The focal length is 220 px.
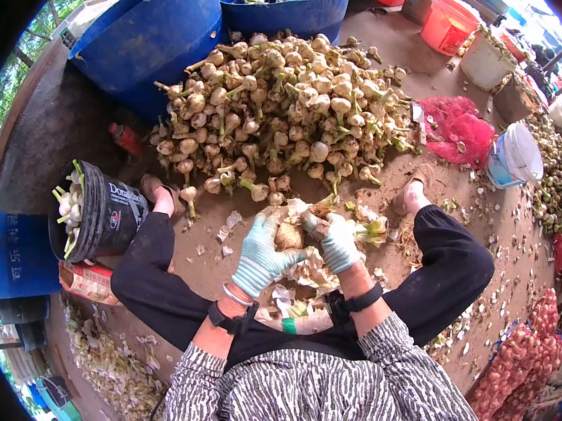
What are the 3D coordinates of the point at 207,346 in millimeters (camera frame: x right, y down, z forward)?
(-117, 206, 268)

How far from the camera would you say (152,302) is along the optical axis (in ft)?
1.097

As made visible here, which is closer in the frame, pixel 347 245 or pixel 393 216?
pixel 347 245

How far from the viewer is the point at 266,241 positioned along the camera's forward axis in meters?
0.318

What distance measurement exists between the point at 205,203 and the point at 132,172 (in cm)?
40.2

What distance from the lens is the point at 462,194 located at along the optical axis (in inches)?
25.09

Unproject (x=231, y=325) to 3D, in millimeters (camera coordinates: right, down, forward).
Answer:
(-78, 175, 291)

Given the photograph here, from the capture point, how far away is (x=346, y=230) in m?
0.351

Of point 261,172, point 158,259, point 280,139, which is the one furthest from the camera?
point 261,172

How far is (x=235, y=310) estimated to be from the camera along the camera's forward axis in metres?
0.294

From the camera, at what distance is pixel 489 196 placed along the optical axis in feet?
2.019

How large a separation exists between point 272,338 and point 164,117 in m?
0.796

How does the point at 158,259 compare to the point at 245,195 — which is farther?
the point at 245,195

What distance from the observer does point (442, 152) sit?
64.9cm

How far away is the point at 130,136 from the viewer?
66.5 centimetres

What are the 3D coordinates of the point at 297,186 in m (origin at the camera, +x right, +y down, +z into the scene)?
(0.053, -0.080, 0.714)

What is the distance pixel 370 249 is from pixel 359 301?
1.240ft

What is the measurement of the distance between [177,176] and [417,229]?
0.795m

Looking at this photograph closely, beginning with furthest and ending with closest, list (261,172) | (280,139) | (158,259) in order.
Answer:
(261,172)
(280,139)
(158,259)

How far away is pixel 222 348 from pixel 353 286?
236 mm

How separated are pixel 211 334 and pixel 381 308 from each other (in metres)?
0.276

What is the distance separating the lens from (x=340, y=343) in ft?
1.122

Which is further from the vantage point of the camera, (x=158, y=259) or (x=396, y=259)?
(x=396, y=259)
